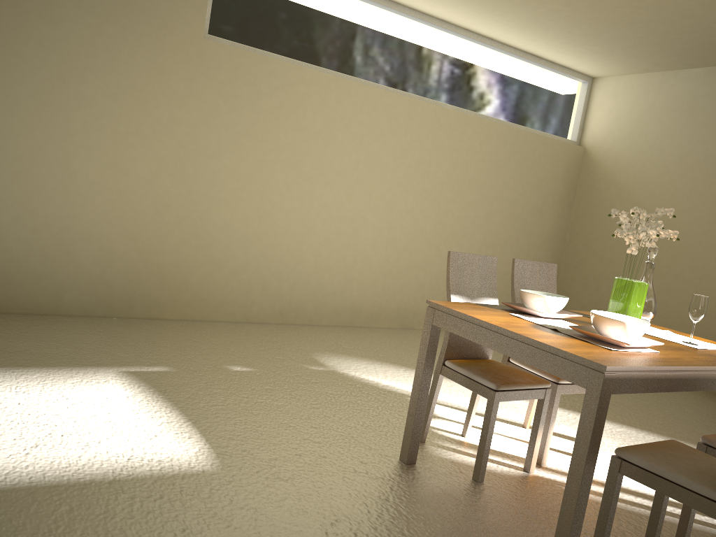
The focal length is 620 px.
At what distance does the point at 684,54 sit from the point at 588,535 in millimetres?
4833

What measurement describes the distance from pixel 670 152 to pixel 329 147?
3459 millimetres

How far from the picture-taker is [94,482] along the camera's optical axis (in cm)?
232

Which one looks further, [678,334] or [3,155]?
[3,155]

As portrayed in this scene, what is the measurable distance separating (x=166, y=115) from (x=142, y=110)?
0.17 meters

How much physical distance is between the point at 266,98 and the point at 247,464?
327cm

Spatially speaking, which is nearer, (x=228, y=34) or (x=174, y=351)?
(x=174, y=351)

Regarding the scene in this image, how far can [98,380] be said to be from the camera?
3378 mm

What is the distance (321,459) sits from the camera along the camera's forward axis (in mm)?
2845

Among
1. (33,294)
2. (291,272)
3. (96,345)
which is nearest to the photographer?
(96,345)

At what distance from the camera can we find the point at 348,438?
315 cm

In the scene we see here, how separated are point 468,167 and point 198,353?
3.41m

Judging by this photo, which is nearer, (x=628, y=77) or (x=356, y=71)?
(x=356, y=71)

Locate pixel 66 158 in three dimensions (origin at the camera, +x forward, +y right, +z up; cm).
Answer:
(438, -206, 78)

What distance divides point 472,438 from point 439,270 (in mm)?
3004

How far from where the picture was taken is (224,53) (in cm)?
481

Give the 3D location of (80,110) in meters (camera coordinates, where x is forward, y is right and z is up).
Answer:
(4.37, -1.96, 1.12)

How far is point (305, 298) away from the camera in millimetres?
5568

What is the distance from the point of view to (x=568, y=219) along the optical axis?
23.4 feet

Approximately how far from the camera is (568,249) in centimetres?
716

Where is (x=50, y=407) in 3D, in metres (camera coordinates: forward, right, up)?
(2.91, -1.44, -0.65)

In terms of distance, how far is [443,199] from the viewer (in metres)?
6.16

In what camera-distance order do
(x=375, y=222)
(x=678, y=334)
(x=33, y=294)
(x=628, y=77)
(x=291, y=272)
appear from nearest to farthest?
1. (x=678, y=334)
2. (x=33, y=294)
3. (x=291, y=272)
4. (x=375, y=222)
5. (x=628, y=77)
